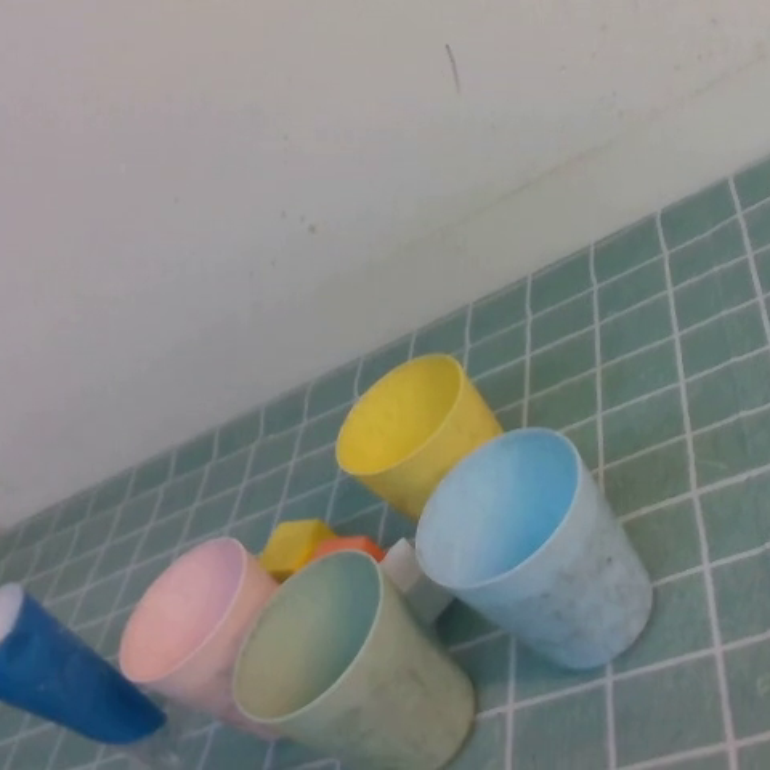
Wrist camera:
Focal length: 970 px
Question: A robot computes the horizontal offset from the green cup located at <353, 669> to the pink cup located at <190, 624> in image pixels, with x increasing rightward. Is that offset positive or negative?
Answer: negative

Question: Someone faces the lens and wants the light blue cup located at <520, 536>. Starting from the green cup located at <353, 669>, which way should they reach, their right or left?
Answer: left

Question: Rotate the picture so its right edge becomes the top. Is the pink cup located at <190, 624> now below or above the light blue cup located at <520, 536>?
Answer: below

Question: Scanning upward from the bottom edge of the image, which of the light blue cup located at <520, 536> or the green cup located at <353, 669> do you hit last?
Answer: the light blue cup

